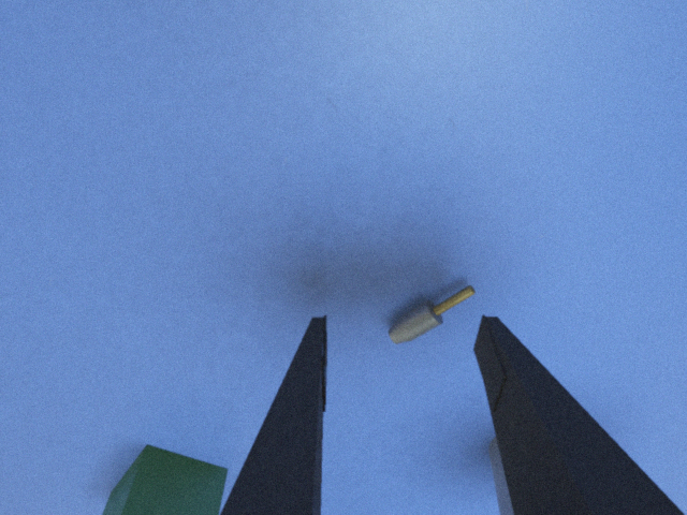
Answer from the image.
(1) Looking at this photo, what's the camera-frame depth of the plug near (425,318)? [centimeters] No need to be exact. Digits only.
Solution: 17
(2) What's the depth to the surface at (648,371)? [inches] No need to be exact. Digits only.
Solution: 8
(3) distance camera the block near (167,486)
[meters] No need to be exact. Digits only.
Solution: 0.24
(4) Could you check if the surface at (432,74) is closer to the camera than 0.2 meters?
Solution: Yep.
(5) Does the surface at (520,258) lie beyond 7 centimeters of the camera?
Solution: Yep.
